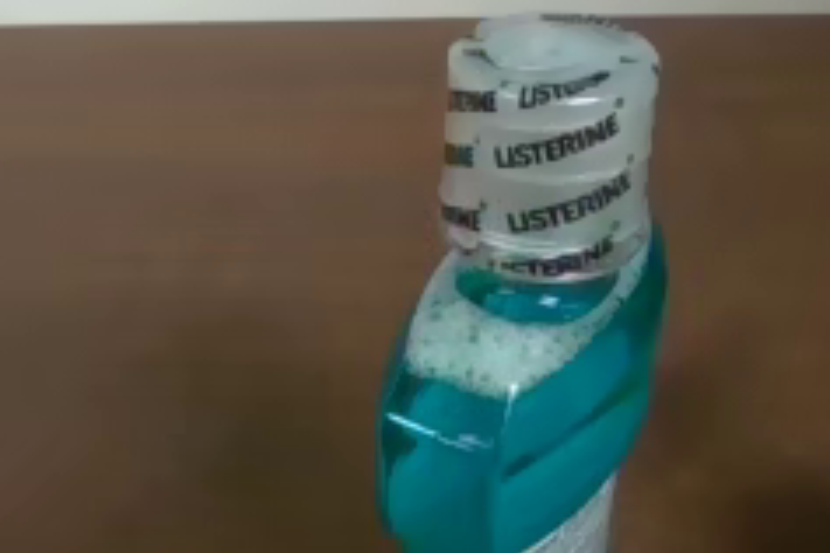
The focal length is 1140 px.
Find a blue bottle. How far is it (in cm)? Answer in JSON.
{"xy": [527, 351], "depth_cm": 17.5}
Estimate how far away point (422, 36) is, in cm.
60.3
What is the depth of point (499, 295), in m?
0.18
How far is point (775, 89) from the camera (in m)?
0.54
